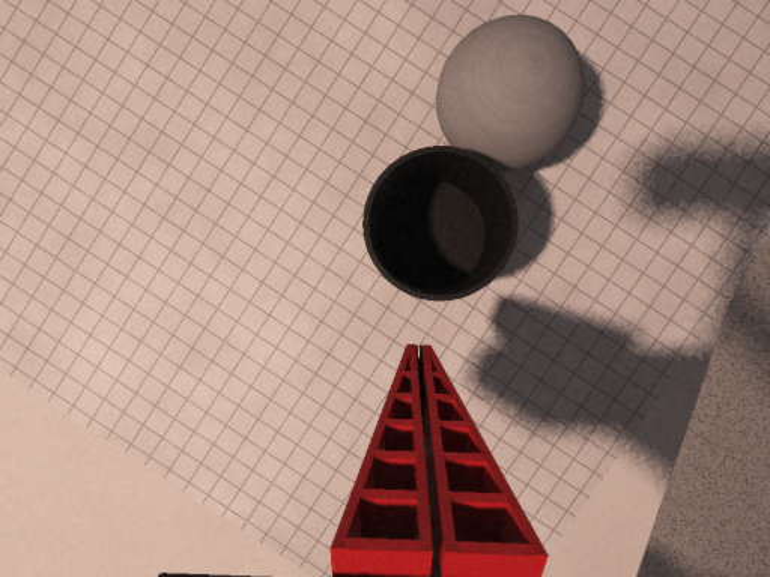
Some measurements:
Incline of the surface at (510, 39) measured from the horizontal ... 23 degrees
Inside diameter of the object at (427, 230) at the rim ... 60 mm
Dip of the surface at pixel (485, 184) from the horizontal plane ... 90 degrees
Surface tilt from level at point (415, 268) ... 0 degrees
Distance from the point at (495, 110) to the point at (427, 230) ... 76 mm
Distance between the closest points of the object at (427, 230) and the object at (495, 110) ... 4 mm
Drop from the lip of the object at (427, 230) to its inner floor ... 55 mm
